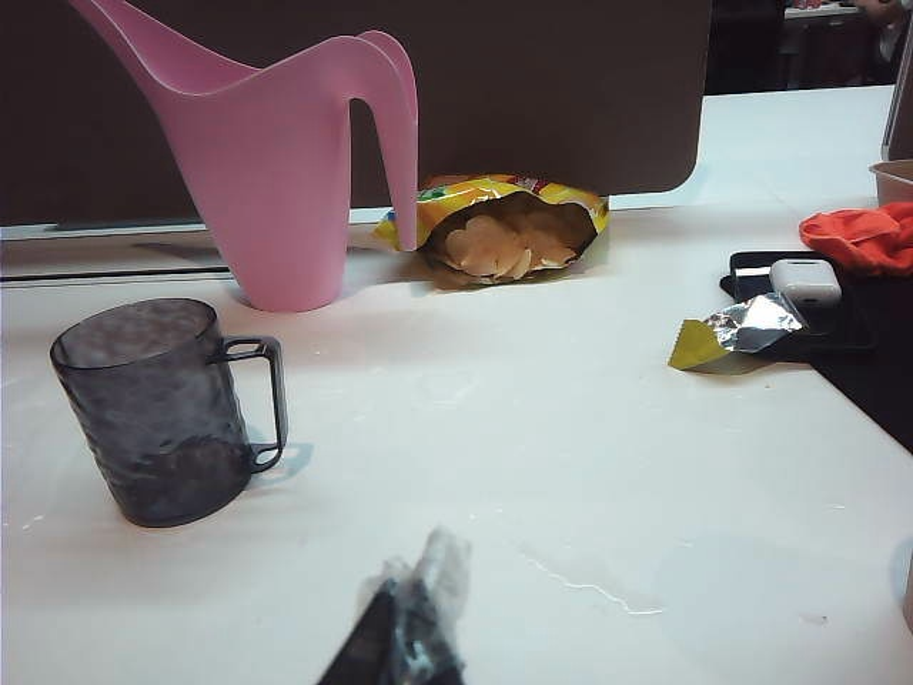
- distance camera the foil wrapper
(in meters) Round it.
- Depth: 0.43m.
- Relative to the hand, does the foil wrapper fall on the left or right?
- Right!
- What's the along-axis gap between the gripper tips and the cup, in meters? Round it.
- That'd be 0.18m.
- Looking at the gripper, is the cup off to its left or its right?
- Left, that's it.
